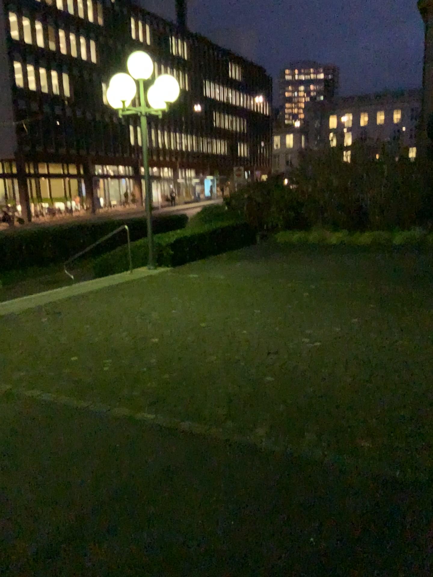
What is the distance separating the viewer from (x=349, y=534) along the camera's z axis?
2156 mm

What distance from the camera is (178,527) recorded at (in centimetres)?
226

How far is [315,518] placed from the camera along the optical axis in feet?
7.43

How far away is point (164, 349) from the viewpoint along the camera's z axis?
4.67 meters

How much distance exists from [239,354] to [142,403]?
122cm

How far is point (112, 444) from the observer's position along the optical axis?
3010 millimetres

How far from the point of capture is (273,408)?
340 cm

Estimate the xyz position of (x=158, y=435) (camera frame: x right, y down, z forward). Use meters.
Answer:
(-0.37, 0.98, 3.10)

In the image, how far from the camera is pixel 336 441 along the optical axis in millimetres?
2926

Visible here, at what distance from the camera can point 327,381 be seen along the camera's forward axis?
380 centimetres

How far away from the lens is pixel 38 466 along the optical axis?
2801 mm

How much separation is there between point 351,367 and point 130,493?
2219 mm

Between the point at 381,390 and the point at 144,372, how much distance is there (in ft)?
6.33

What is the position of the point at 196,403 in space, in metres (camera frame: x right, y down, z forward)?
(-0.14, 0.89, 3.51)

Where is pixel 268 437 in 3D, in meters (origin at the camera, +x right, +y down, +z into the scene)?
(0.33, 0.98, 3.02)

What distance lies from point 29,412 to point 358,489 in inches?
91.5

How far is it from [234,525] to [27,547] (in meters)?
0.95
